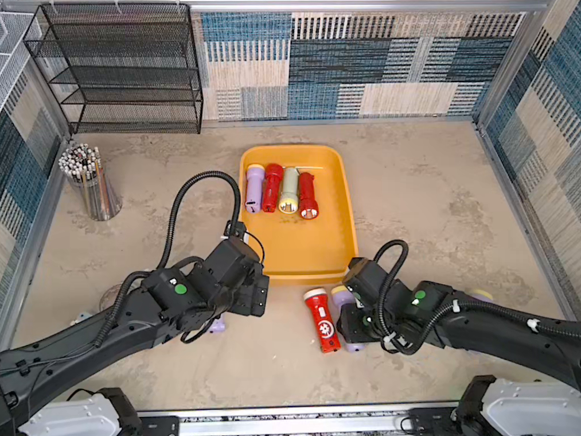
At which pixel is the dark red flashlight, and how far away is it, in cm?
(273, 172), 106.7 cm
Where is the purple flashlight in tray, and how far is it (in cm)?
(255, 201), 101.6 cm
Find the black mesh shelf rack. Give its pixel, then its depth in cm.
(114, 69), 111.4 cm
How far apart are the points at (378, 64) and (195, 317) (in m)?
0.826
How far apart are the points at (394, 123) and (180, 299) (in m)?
0.874
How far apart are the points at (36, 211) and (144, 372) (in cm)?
52.8
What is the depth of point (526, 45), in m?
1.051
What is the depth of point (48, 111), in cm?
117.7
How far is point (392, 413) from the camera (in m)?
0.786
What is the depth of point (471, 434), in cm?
66.5
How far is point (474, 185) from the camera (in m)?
1.088
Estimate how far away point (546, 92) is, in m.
0.994
